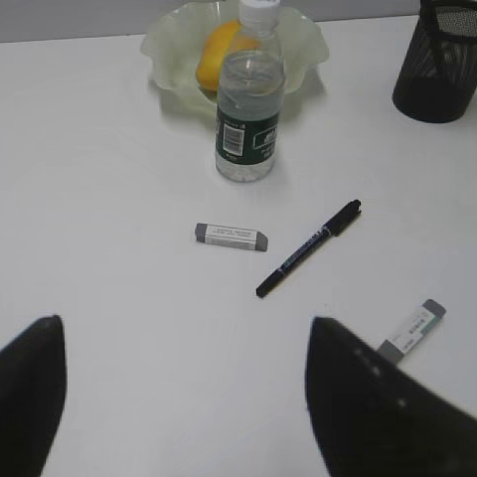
Query: Coming at the eraser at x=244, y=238 from the side opposite the gripper: is that from the right or left in the image?
A) left
B) right
Result: B
Query: In pixel coordinates where y counts downward from the top row, which of the bottle at x=250, y=77 or the eraser has the smaller y value?
A) the eraser
B) the bottle
Result: B
Query: Which side of the photo, top or bottom, should a crop start from so that the eraser disappears before the bottle at x=250, y=77?
A) top
B) bottom
Result: B
